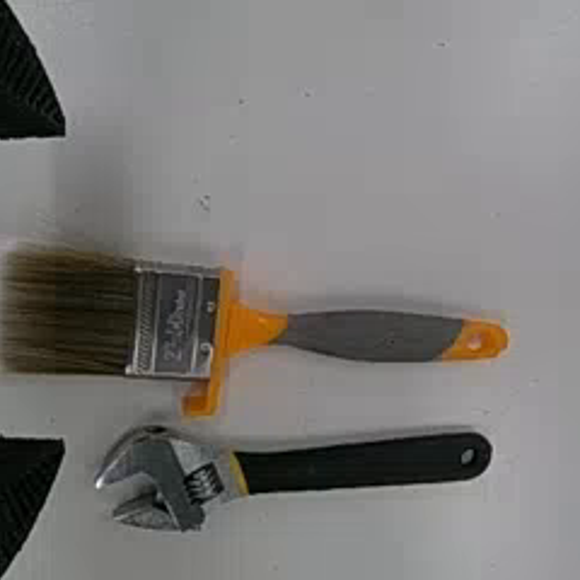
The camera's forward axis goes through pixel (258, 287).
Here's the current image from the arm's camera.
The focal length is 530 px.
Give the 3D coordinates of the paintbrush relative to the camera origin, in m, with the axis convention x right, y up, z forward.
[-0.062, -0.011, 0.209]
